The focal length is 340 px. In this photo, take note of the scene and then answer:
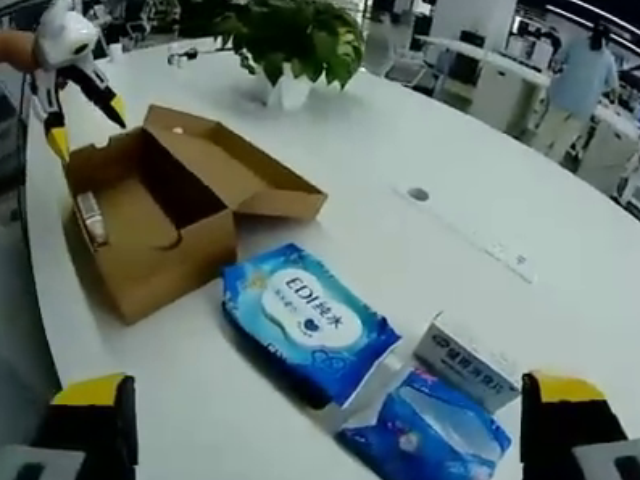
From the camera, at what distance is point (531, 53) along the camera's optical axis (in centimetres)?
381.3

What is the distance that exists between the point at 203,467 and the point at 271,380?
11.0 cm

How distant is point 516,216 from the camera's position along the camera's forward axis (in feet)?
1.86

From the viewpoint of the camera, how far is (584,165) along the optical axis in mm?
2153

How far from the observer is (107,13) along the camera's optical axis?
3.94 m

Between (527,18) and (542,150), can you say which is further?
(527,18)

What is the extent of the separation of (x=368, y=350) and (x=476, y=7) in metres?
5.72

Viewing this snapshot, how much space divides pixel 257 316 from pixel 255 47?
0.63 m

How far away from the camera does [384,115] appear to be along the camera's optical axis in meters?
0.85

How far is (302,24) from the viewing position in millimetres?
636

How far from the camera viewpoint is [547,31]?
3953 mm

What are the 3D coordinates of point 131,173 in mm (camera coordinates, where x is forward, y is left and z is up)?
(516, 326, 113)

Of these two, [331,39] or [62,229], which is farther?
[331,39]

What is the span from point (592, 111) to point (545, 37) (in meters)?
3.14

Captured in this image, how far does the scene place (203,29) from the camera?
8.252ft

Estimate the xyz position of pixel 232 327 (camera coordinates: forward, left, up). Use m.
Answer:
(0.346, 0.093, -0.094)

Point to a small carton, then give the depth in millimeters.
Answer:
[468,361], 283 millimeters

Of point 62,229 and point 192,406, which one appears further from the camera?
point 62,229
